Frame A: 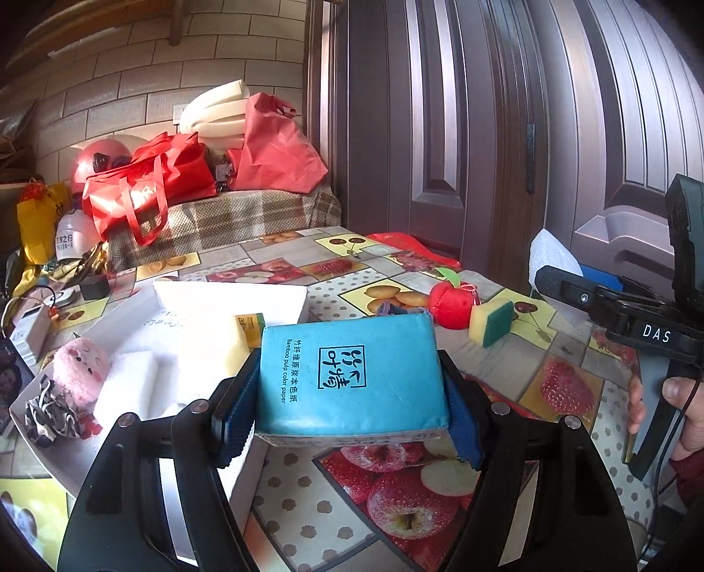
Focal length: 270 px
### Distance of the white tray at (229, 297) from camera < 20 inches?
Yes

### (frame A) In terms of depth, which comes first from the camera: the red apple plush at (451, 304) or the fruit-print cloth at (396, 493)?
The nearer one is the fruit-print cloth.

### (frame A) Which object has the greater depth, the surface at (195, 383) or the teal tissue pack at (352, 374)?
Looks like the surface at (195, 383).

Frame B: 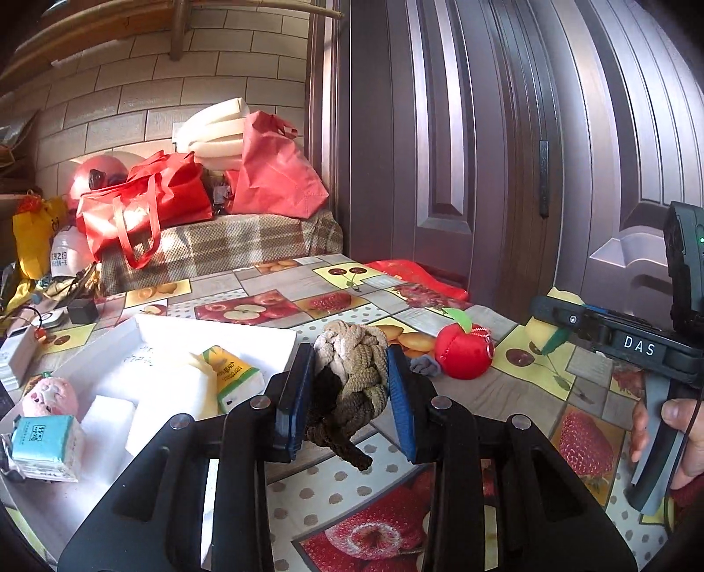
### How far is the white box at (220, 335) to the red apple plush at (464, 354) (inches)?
10.4 inches or so.

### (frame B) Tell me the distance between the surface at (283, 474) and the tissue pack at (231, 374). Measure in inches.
Looks like 4.0 inches.

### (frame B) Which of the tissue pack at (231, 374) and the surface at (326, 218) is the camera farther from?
The surface at (326, 218) is deeper.

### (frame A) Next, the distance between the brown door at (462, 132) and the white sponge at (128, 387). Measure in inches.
34.1 inches

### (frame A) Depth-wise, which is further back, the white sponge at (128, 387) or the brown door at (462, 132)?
The brown door is more distant.

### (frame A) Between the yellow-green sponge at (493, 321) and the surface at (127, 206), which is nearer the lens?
The yellow-green sponge at (493, 321) sits closer.

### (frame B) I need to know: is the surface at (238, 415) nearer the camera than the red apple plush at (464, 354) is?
Yes

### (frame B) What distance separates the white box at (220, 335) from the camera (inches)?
11.1 inches or so.

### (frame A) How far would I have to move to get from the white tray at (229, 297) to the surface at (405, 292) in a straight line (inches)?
Looks like 9.8 inches.

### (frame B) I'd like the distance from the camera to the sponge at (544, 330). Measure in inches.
It's roughly 6.1 inches from the lens.

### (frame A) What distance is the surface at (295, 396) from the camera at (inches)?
Around 3.6 inches.

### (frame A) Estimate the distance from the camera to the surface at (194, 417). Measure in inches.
That's 2.6 inches.

